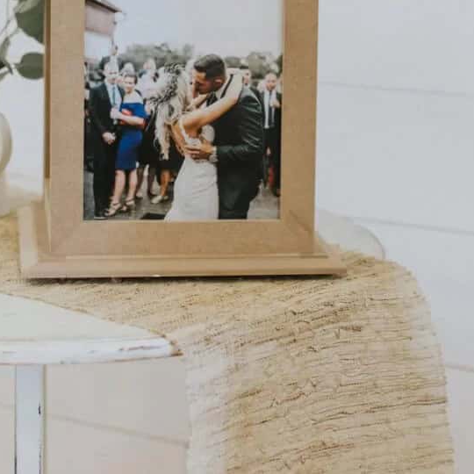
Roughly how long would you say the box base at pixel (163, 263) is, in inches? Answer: 12.4 in
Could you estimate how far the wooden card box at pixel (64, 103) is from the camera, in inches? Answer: 63.4 in
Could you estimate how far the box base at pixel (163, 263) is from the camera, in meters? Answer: 1.615 m
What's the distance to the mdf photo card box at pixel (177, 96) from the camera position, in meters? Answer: 1.607 m
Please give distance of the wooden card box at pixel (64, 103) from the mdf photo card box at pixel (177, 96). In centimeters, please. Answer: 11.0 cm
